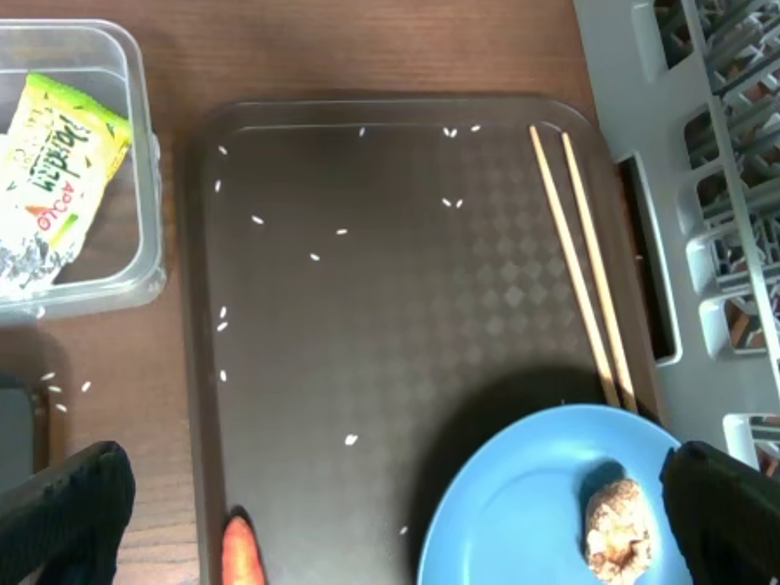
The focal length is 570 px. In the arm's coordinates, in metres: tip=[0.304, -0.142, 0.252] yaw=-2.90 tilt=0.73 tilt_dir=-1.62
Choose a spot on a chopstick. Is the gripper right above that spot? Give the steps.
Chopstick: pixel (539, 150)
Going straight down, the gripper lands at: (294, 427)
Error right in the picture ≈ 0.165 m
Error up in the picture ≈ 0.194 m
Picture right, in the arm's axes = (cos(yaw), sin(yaw)) = (cos(-2.90), sin(-2.90)) = (-0.971, -0.239)
Picture up, in the arm's axes = (-sin(yaw), cos(yaw)) = (0.239, -0.971)
Move = error right · picture right + error up · picture up = 0.165 · (-0.971, -0.239) + 0.194 · (0.239, -0.971) = (-0.114, -0.228) m
Goal = tip + move = (0.304, -0.142) + (-0.114, -0.228) = (0.190, -0.370) m
Length of the move = √((-0.114)² + (-0.228)²) = 0.255 m
Lined up (within 0.02 m)? 0.255 ≥ 0.02, so no
